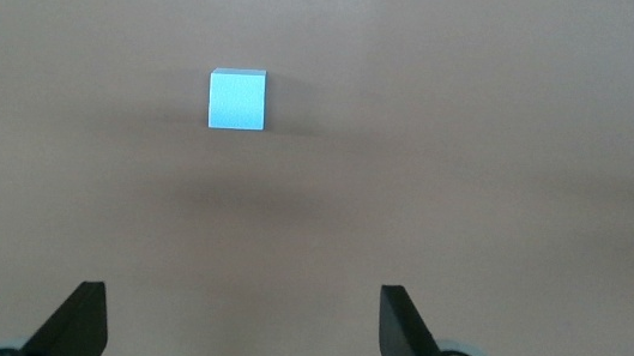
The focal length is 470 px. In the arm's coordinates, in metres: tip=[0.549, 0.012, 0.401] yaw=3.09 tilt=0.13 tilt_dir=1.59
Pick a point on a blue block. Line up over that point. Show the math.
Blue block: pixel (237, 100)
Going straight down, the gripper lands at: (262, 103)
Gap right in the picture ~ -0.027 m
Gap up in the picture ~ 0.004 m
Picture right, in the arm's axes = (cos(yaw), sin(yaw)) = (cos(3.09), sin(3.09)) = (-0.999, 0.052)
Picture up, in the arm's axes = (-sin(yaw), cos(yaw)) = (-0.052, -0.999)
Move = gap right * picture right + gap up * picture up = -0.027 * (-0.999, 0.052) + 0.004 * (-0.052, -0.999) = (0.027, -0.005) m
New position = tip + move = (0.549, 0.012) + (0.027, -0.005) = (0.576, 0.007) m
Distance to move = sqrt(0.027**2 + (-0.005)**2) = 0.027 m
Lined up already (within 0.02 m)? 0.027 >= 0.02, so no
